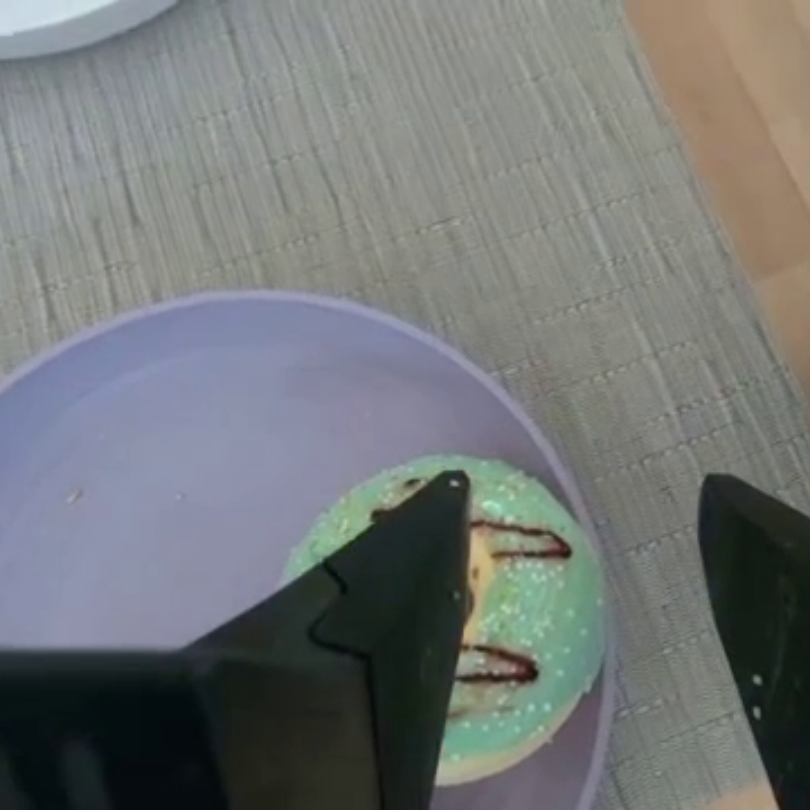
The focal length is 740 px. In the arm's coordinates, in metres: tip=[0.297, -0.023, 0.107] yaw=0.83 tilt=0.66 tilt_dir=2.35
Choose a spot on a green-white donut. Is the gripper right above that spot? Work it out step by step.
Green-white donut: at (532, 653)
Where the gripper would land: (547, 572)
Offset right in the picture ≈ -0.004 m
Offset up in the picture ≈ -0.019 m
Picture right, in the arm's axes = (cos(yaw), sin(yaw)) = (cos(0.83), sin(0.83)) = (0.675, 0.738)
Picture up, in the arm's axes = (-sin(yaw), cos(yaw)) = (-0.738, 0.675)
Move = offset right × picture right + offset up × picture up = -0.004 × (0.675, 0.738) + (-0.019) × (-0.738, 0.675) = (0.011, -0.016) m
Goal = tip + move = (0.297, -0.023) + (0.011, -0.016) = (0.308, -0.039) m
Length of the move = √(0.011² + (-0.016)²) = 0.019 m
Lined up (within 0.02 m)? 0.019 < 0.02, so yes
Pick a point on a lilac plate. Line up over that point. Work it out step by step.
Lilac plate: at (133, 496)
Where the gripper would land: (547, 572)
Offset right in the picture ≈ -0.120 m
Offset up in the picture ≈ 0.024 m
Picture right, in the arm's axes = (cos(yaw), sin(yaw)) = (cos(0.83), sin(0.83)) = (0.675, 0.738)
Picture up, in the arm's axes = (-sin(yaw), cos(yaw)) = (-0.738, 0.675)
Move = offset right × picture right + offset up × picture up = -0.120 × (0.675, 0.738) + 0.024 × (-0.738, 0.675) = (-0.099, -0.072) m
Goal = tip + move = (0.297, -0.023) + (-0.099, -0.072) = (0.198, -0.095) m
Length of the move = √((-0.099)² + (-0.072)²) = 0.122 m
Already lined up (within 0.02 m)? 0.122 ≥ 0.02, so no
